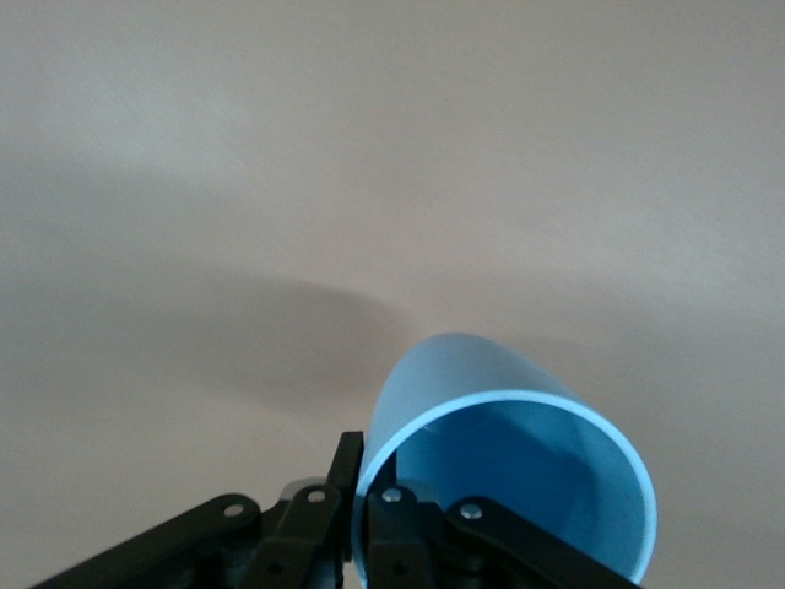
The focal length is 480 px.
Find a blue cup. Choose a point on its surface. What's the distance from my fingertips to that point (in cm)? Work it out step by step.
Where the fingertips would meet: pixel (366, 479), depth ≈ 16.4 cm
Blue cup: pixel (475, 420), depth ≈ 22.2 cm
Forward = object depth - fingertip depth = 22.2 - 16.4 = 5.8 cm
Right of the fingertips ≈ 4.7 cm
Down from the fingertips ≈ -0.6 cm
Distance = sqrt(forward^2 + right^2 + down^2) = sqrt(5.8^2 + 4.7^2 + (-0.6)^2) = 7.5 cm
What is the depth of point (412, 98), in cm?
26.3
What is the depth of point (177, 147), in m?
0.265
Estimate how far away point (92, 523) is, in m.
0.300
